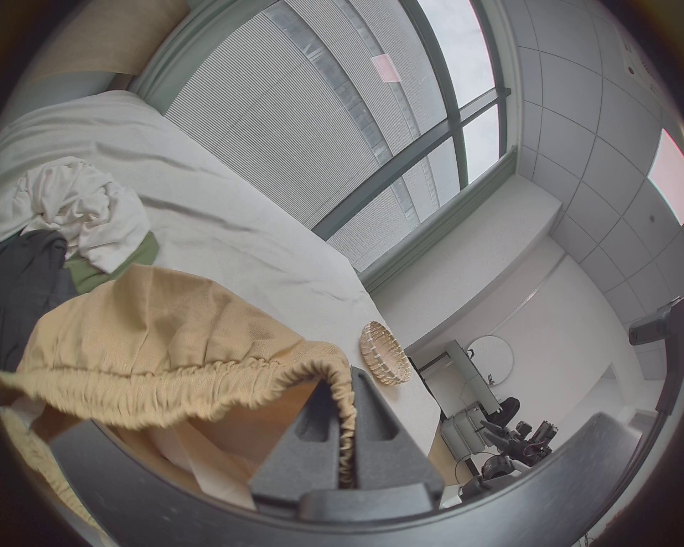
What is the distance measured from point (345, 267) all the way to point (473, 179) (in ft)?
6.351

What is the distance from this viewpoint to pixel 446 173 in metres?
1.588

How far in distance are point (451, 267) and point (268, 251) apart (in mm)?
1999

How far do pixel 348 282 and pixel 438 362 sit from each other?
2.035 meters

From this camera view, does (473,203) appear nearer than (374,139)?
No

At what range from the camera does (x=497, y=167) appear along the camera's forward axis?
5.164 feet

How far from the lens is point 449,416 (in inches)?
73.60

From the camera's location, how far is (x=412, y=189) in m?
1.565

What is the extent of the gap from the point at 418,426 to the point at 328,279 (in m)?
0.766

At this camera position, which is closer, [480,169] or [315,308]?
[315,308]

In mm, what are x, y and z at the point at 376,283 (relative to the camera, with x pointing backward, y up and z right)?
(-2115, -110, 409)

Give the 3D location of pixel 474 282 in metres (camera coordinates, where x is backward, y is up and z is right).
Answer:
(-1.743, -0.093, 1.447)

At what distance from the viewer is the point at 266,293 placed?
1.478 ft

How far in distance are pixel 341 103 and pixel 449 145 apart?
3.662ft

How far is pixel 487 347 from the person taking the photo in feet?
6.304

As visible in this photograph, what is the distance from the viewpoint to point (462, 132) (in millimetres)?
1273

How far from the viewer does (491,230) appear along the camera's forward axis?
70.28 inches

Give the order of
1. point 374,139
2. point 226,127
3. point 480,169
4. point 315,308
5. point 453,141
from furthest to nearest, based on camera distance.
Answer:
point 480,169 > point 453,141 > point 374,139 > point 226,127 > point 315,308

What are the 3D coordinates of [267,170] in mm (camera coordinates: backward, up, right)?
(-1048, 665, -478)

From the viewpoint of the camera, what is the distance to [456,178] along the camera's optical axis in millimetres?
1691

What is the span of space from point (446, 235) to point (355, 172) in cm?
142.1

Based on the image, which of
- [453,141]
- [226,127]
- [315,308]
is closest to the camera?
[315,308]

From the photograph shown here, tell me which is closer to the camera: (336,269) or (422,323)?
(336,269)
